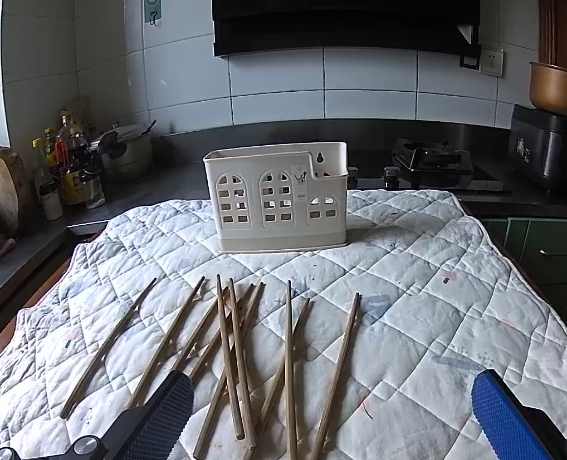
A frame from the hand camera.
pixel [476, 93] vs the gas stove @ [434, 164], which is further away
pixel [476, 93]
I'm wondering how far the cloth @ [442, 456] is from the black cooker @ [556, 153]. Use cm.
90.5 cm
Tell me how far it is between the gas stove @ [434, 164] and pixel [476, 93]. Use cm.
47.1 cm
